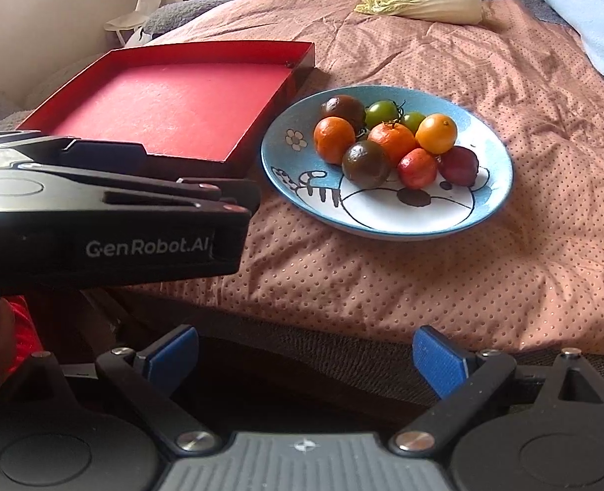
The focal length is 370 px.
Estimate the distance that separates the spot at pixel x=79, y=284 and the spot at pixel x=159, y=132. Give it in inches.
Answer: 13.0
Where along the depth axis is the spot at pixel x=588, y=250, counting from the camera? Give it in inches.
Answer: 9.0
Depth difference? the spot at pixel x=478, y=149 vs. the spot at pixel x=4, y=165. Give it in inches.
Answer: 8.3
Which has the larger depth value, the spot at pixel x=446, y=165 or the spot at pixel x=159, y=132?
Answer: spot at pixel x=159, y=132
